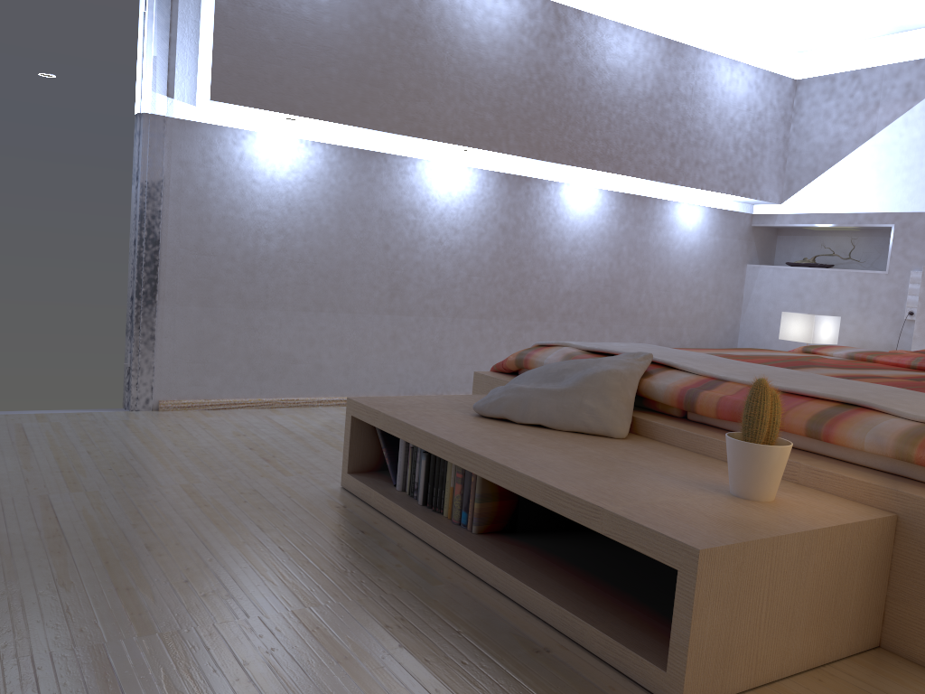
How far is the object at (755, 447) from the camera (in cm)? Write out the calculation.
Opposite edges: (772, 386), (736, 496)
True size ≈ 26.1 cm
Apparent size = √((772 - 736)² + (496 - 386)²) = 116 px
Focal length ≈ 800 px
Distance from the camera = focal length × true size / apparent size = 800 × 26.1 / 116 = 180.0 cm
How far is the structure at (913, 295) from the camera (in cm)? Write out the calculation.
Opposite edges: (916, 270), (910, 319)
True size ≈ 29.4 cm
Apparent size = √((916 - 910)² + (319 - 270)²) = 49 px
Distance from the camera = focal length × true size / apparent size = 800 × 29.4 / 49 = 480.0 cm
